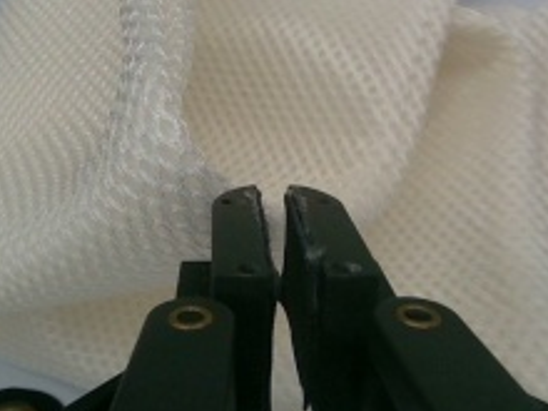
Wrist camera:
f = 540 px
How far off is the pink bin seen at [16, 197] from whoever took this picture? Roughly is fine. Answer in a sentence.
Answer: I don't see the pink bin anywhere in the frame.
